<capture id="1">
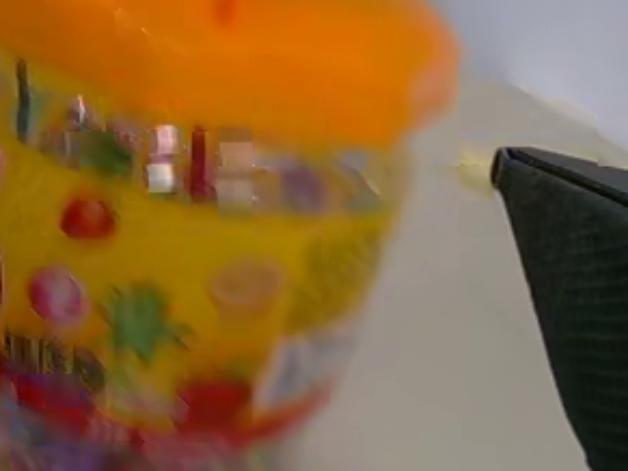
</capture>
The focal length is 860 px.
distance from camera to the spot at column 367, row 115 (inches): 8.0
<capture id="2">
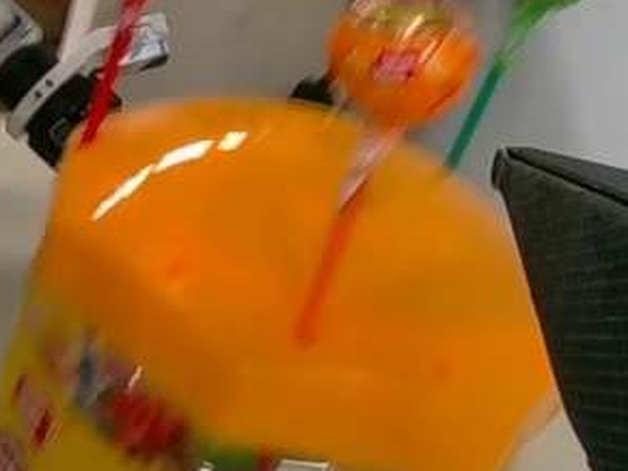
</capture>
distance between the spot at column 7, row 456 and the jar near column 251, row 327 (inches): 3.2
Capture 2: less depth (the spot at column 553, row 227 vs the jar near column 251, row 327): spot at column 553, row 227
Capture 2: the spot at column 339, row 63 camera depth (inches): 6.1
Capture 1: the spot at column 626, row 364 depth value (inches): 3.3
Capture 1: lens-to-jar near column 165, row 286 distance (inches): 8.1
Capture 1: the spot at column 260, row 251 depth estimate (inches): 8.2
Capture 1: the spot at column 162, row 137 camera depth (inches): 7.4
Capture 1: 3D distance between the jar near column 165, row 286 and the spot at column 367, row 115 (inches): 2.5
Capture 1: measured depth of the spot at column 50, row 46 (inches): 7.3
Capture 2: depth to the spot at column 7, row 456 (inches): 8.3
